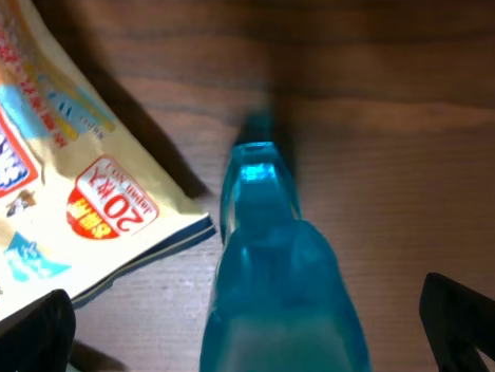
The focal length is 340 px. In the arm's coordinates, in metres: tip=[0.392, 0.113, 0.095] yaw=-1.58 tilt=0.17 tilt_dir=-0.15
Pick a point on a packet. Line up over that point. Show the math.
Packet: at (52, 207)
Spot straight below the gripper: (234, 200)
Offset right in the picture: about -0.075 m
Offset up in the picture: about 0.013 m, ignoring height (the point only appears below the landing spot because of the viewpoint)
Picture right, in the arm's axes = (cos(yaw), sin(yaw)) = (cos(-1.58), sin(-1.58)) = (-0.009, -1.000)
Picture up, in the arm's axes = (-sin(yaw), cos(yaw)) = (1.000, -0.009)
Move = offset right * picture right + offset up * picture up = -0.075 * (-0.009, -1.000) + 0.013 * (1.000, -0.009) = (0.014, 0.075) m
Target = tip + move = (0.392, 0.113) + (0.014, 0.075) = (0.406, 0.188) m
Length of the move = sqrt(0.014^2 + 0.075^2) = 0.076 m
Lined up already (within 0.02 m)? 0.076 >= 0.02, so no
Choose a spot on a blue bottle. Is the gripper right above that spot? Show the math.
Blue bottle: at (284, 331)
Spot straight below the gripper: (234, 200)
Offset right in the picture: about 0.008 m
Offset up in the picture: about 0.016 m, ignoring height (the point only appears below the landing spot because of the viewpoint)
Picture right, in the arm's axes = (cos(yaw), sin(yaw)) = (cos(-1.58), sin(-1.58)) = (-0.009, -1.000)
Picture up, in the arm's axes = (-sin(yaw), cos(yaw)) = (1.000, -0.009)
Move = offset right * picture right + offset up * picture up = 0.008 * (-0.009, -1.000) + 0.016 * (1.000, -0.009) = (0.016, -0.008) m
Target = tip + move = (0.392, 0.113) + (0.016, -0.008) = (0.408, 0.105) m
Length of the move = sqrt(0.016^2 + (-0.008)^2) = 0.018 m
Lined up (within 0.02 m)? 0.018 < 0.02, so yes
